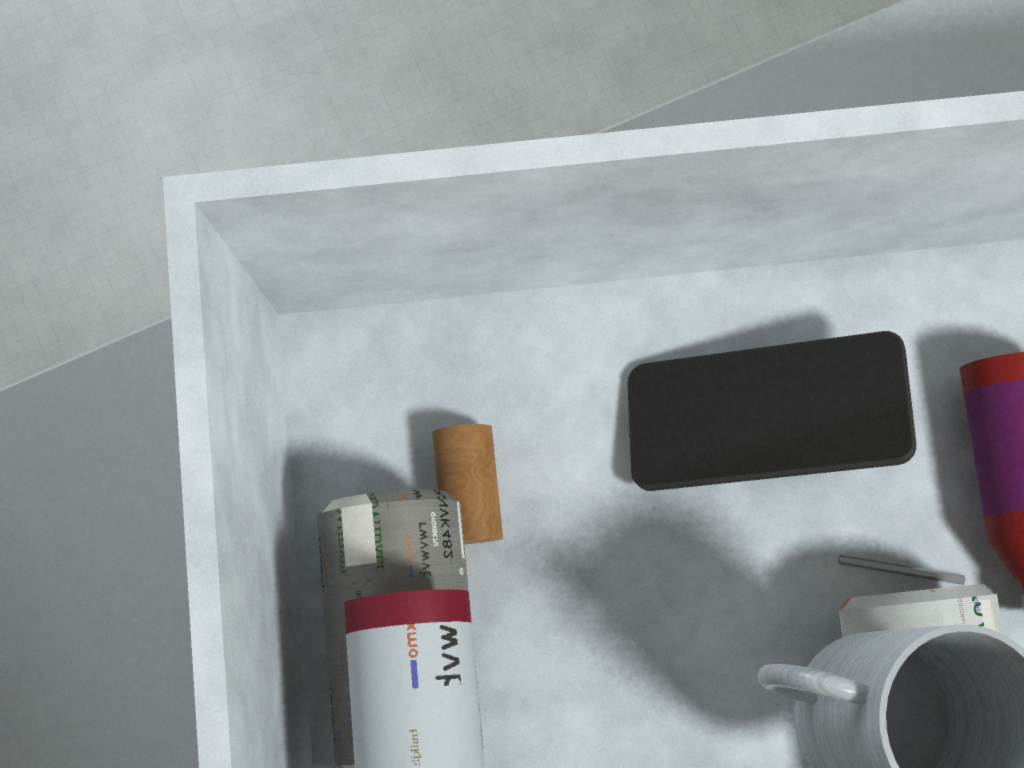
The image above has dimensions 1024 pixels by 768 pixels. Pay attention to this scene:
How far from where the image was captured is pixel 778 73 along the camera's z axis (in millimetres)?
852

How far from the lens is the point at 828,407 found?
76.3 centimetres

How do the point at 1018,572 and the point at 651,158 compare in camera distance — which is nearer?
the point at 651,158

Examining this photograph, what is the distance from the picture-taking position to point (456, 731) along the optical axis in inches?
25.15

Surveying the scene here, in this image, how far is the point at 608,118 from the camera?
1633 millimetres

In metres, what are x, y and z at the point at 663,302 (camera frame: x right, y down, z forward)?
(0.089, -0.048, 0.825)

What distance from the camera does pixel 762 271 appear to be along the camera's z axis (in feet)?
2.715

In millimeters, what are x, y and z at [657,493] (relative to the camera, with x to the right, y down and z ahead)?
(83, 63, 805)

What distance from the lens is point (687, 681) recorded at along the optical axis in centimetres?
78.6

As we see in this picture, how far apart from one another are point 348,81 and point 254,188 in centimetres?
106.8

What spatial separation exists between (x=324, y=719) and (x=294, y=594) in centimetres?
7.3

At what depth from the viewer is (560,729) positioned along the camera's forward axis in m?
0.782

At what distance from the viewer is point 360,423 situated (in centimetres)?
81.3

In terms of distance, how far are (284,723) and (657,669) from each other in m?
0.212

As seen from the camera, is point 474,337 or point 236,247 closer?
point 236,247

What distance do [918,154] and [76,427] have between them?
0.488m

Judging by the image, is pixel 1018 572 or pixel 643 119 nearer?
pixel 1018 572
